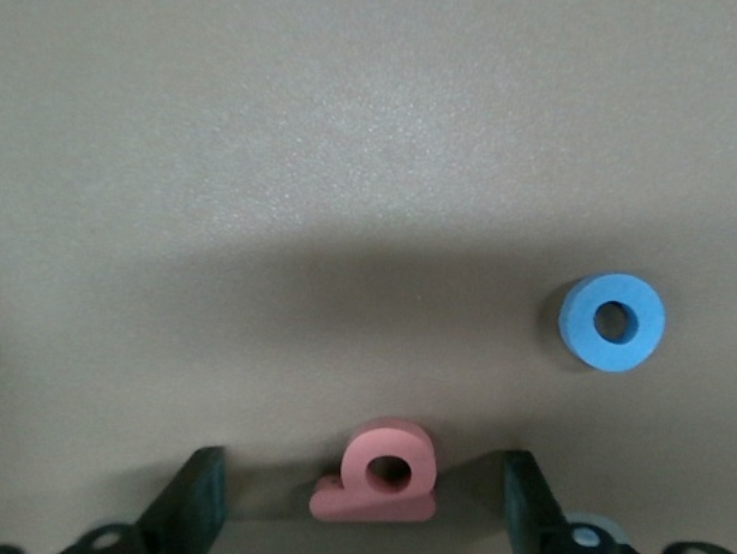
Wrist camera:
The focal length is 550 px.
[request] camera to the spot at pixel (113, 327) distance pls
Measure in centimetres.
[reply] 14.9
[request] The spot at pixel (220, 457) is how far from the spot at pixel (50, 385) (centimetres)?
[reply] 4.9
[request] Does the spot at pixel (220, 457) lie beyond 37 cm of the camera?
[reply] no
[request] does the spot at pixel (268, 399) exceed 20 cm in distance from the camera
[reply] no
